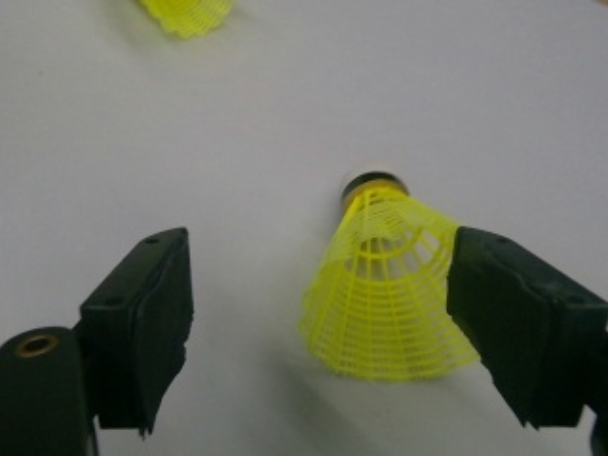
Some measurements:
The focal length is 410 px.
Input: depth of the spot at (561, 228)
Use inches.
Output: Looks like 7.9 inches.
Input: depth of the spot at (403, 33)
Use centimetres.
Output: About 28.4 centimetres from the camera.
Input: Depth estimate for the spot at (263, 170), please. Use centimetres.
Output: Looks like 18.6 centimetres.
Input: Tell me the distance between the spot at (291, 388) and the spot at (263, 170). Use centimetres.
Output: Approximately 9.5 centimetres.
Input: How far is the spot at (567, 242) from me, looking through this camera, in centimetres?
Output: The depth is 19.5 centimetres.
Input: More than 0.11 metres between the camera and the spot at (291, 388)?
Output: Yes.
